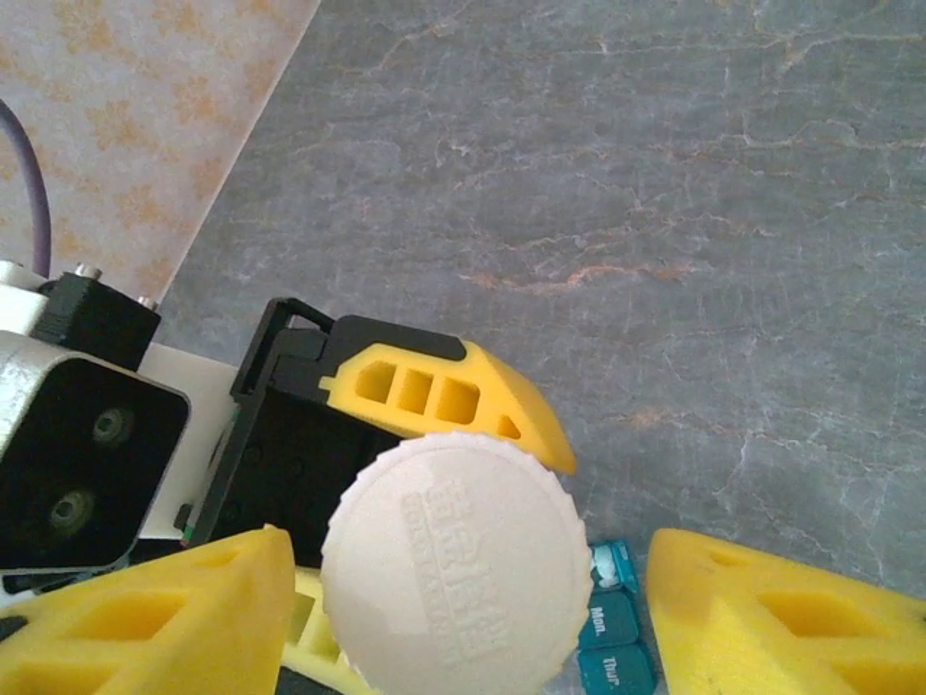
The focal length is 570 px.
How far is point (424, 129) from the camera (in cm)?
51.9
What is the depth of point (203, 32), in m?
0.639
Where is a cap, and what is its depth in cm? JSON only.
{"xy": [457, 582], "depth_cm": 7.9}
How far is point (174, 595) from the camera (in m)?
0.069
